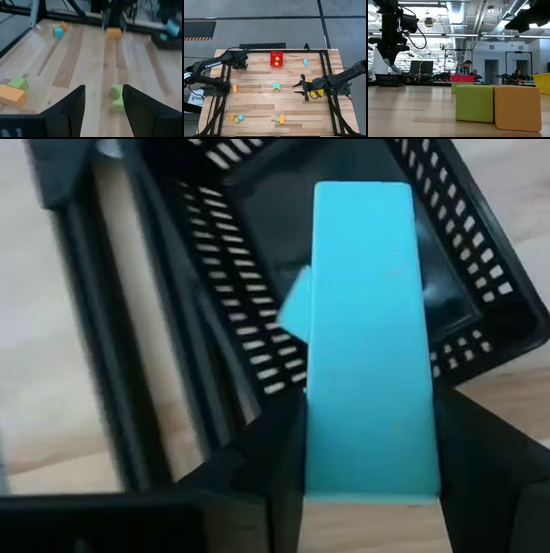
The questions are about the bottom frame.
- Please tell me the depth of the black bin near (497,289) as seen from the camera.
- 171 millimetres
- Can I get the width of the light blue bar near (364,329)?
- 28 millimetres
